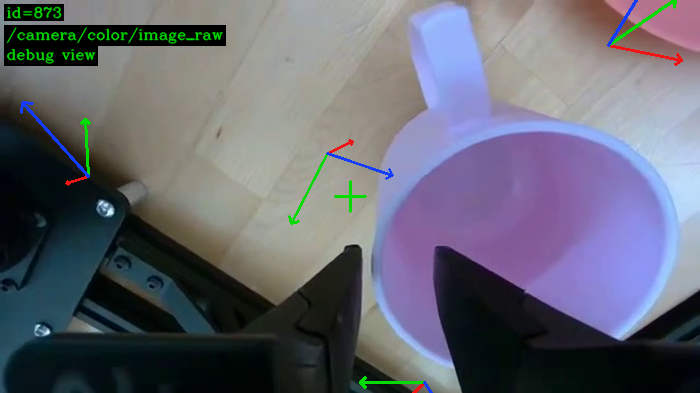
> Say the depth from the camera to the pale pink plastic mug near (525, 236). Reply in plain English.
Depth: 6.1 inches.
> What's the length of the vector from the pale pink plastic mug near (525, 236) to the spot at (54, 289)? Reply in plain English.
Roughly 10.3 inches.
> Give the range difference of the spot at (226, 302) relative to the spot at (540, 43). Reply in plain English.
The spot at (226, 302) is 1.7 inches farther back.
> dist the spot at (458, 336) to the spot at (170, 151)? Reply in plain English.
Looks like 7.2 inches.
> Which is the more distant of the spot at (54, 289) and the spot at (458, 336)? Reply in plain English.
The spot at (54, 289), it's more distant.
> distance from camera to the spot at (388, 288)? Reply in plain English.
Looks like 4.3 inches.
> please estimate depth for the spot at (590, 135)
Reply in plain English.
It's about 3.3 inches away.
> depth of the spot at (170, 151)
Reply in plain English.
Close to 7.8 inches.
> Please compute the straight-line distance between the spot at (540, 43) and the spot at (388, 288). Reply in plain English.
I get 5.8 inches.
